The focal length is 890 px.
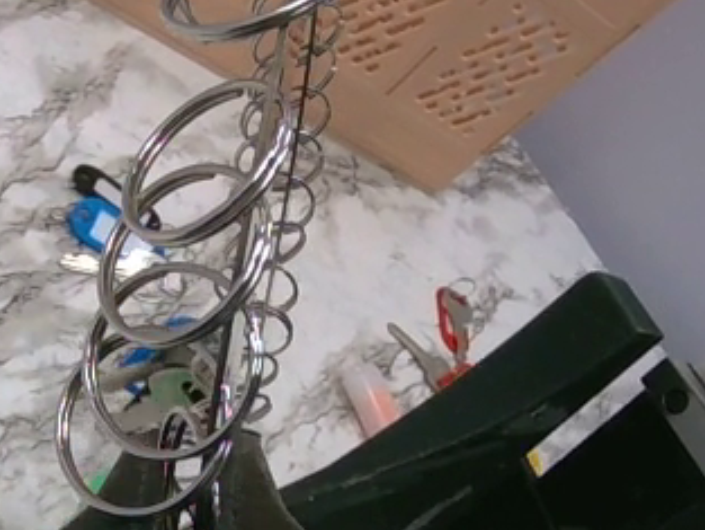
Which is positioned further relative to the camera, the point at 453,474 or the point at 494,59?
the point at 494,59

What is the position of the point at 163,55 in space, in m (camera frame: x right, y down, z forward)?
(-0.108, -0.118, 0.502)

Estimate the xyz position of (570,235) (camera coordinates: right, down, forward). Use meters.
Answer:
(0.171, -0.021, 0.731)

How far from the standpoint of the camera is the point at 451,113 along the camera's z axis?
0.563 metres

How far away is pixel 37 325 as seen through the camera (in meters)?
0.347

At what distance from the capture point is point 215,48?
1.684 ft

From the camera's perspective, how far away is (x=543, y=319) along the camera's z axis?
0.691 ft

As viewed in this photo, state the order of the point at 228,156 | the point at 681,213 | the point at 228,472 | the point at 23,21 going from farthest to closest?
1. the point at 681,213
2. the point at 228,156
3. the point at 23,21
4. the point at 228,472

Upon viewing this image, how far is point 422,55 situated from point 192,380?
17.26 inches

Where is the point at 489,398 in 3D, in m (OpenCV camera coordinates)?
(0.031, 0.031, 0.205)

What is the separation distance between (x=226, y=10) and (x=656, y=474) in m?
0.368

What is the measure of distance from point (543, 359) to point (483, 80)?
365 millimetres

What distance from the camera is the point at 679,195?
0.727 m

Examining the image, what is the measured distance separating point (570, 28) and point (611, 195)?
0.264 m

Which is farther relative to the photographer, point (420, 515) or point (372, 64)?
point (372, 64)

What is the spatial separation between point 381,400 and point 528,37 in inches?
8.82

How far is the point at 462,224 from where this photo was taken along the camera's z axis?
62.3 centimetres

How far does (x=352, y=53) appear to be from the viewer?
1.714 ft

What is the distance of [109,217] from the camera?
396 mm

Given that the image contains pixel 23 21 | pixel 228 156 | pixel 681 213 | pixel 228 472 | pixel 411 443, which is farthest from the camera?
pixel 681 213

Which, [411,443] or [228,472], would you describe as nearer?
[228,472]

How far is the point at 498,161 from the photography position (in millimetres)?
715

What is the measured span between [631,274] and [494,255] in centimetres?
18.2
